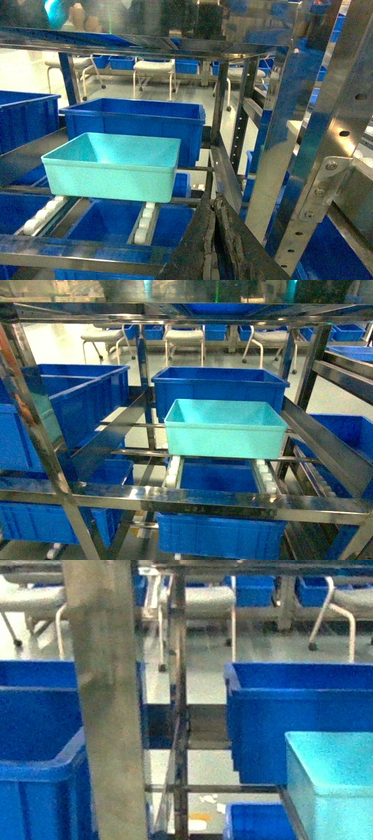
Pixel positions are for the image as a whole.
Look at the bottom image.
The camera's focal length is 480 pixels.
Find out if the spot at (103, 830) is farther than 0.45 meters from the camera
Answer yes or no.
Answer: No.
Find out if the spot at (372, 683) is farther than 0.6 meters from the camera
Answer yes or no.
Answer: Yes.
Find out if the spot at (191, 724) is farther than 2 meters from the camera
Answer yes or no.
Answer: No.
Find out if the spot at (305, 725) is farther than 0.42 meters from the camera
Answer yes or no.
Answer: Yes.
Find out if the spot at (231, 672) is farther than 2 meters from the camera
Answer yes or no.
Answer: No.
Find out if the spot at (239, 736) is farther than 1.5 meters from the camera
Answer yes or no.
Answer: No.
